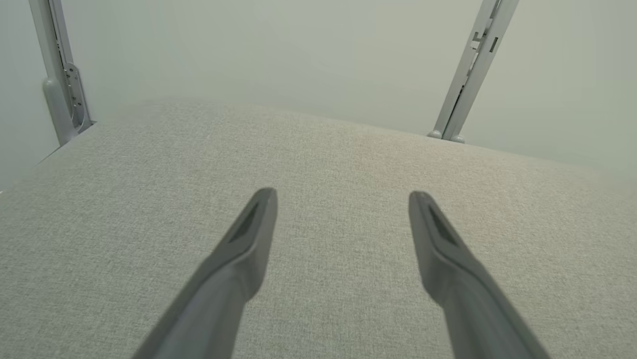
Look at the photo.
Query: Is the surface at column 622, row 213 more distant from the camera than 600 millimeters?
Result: No
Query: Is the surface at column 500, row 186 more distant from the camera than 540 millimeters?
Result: No
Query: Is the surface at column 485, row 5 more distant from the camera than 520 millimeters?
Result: Yes
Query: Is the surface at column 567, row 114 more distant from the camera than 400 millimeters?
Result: Yes
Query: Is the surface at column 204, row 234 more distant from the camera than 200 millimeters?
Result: Yes
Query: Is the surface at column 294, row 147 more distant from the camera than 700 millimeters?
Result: No
